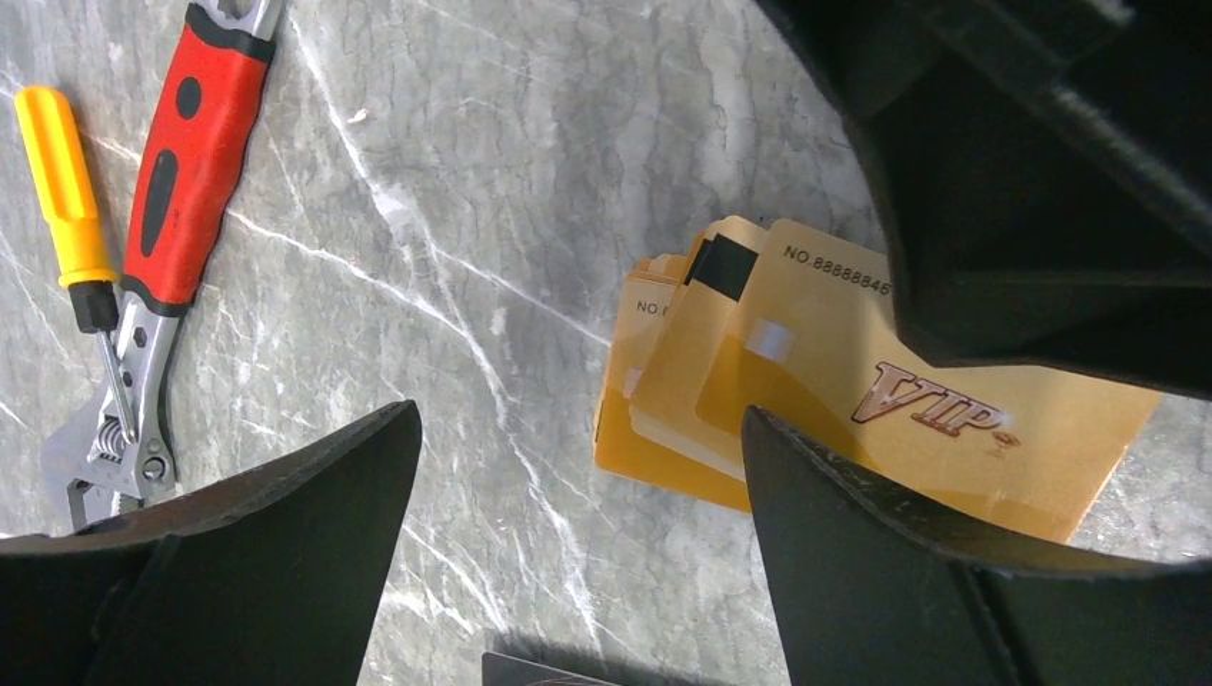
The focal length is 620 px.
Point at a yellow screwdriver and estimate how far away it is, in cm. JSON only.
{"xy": [65, 170], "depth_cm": 24.1}
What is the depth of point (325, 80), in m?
0.207
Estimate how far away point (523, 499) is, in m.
0.200
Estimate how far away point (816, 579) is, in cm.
9.9
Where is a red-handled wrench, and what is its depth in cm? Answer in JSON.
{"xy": [179, 170], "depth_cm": 21.6}
